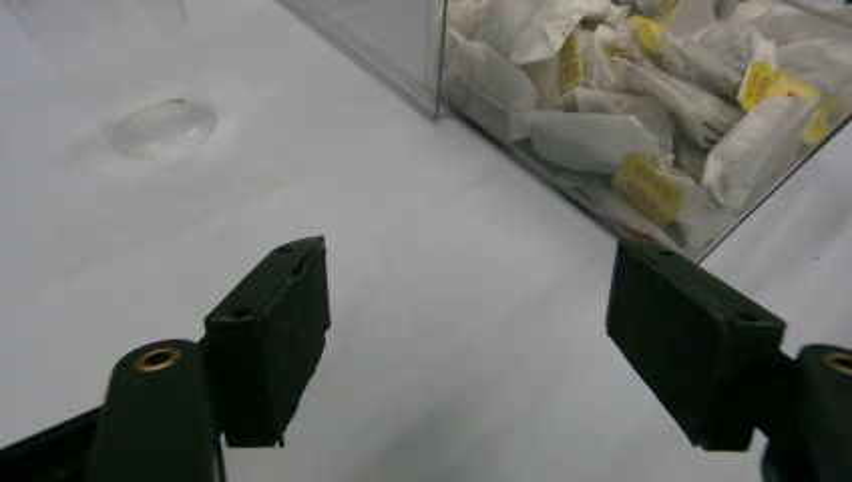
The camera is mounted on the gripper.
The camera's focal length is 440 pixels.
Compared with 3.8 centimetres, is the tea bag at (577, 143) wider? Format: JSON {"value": false}
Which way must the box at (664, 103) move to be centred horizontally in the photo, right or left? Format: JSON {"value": "left"}
